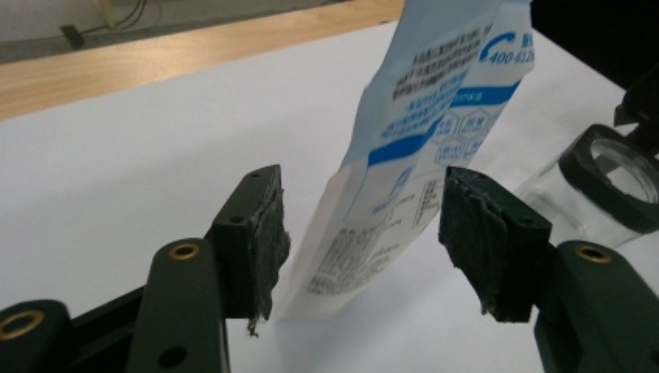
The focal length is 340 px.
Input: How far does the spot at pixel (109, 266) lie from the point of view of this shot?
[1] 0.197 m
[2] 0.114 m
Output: [1]
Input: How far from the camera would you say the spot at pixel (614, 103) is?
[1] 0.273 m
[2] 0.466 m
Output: [2]
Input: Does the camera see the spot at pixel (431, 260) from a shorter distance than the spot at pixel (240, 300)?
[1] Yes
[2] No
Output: [2]
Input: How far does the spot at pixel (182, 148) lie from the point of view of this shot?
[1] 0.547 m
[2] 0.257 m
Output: [2]
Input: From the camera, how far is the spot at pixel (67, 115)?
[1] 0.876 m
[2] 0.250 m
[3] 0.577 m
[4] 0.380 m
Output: [2]
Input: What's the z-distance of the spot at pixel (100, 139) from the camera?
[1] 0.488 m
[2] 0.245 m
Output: [2]
